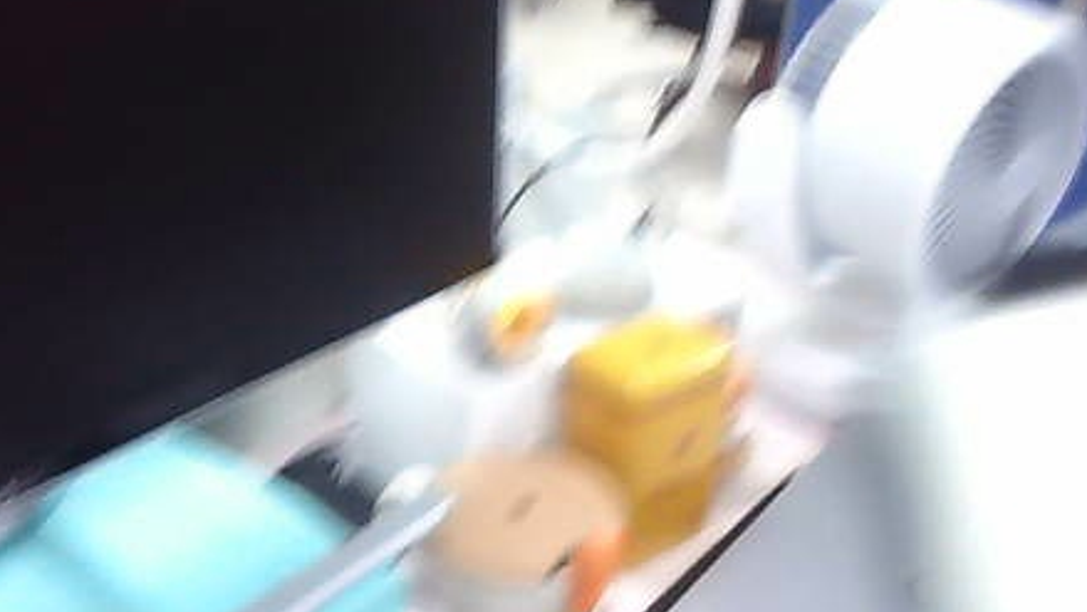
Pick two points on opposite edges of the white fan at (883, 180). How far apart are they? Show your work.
Real size ≈ 29.3 cm
Endpoints: (756, 342), (1027, 1)
Size in pixels = √((1027 − 756)² + (342 − 1)²) = 436 px
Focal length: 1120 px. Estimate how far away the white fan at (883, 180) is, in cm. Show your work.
Distance = focal length × real size / size in pixels = 1120 × 29.3 / 436 = 75.3 cm
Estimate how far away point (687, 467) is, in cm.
65.7
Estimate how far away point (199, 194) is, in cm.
40.7
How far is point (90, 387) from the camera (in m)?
0.40
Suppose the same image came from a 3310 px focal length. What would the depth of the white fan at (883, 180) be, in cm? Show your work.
Distance = focal length × real size / size in pixels = 3310 × 29.3 / 436 = 222.4 cm
